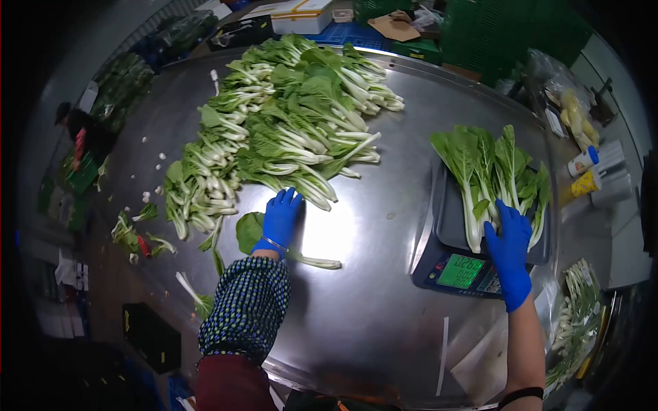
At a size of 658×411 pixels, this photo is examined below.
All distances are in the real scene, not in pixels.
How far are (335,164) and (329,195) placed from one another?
8.5cm

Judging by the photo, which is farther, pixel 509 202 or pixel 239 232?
pixel 239 232

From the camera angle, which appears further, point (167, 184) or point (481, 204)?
point (167, 184)

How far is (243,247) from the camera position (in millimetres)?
488

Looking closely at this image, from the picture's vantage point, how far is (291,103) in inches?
18.54

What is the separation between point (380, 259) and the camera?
47.2 cm

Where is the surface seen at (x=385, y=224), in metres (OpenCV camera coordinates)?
(0.117, 0.052, 0.495)

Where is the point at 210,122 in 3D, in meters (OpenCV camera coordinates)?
(-0.375, -0.238, 0.506)

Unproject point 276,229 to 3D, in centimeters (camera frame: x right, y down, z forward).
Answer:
(-12.7, 5.5, 42.9)

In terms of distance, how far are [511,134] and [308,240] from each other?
548 mm

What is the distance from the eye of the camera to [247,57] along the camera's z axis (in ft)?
1.906

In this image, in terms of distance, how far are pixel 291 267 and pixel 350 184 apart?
25.9 cm

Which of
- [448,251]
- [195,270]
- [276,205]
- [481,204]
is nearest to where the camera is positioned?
[481,204]

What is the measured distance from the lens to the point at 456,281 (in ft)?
1.294

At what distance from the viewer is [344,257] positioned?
0.486m

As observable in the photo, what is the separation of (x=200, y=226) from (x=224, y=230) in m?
0.083

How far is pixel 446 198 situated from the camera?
370 mm

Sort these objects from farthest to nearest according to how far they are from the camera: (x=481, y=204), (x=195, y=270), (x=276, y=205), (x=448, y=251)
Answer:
(x=195, y=270)
(x=276, y=205)
(x=448, y=251)
(x=481, y=204)

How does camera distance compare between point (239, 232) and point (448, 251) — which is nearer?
point (448, 251)

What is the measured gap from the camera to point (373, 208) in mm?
510

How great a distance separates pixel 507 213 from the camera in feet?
0.887

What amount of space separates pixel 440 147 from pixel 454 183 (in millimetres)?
81

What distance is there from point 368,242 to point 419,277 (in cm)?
14.5
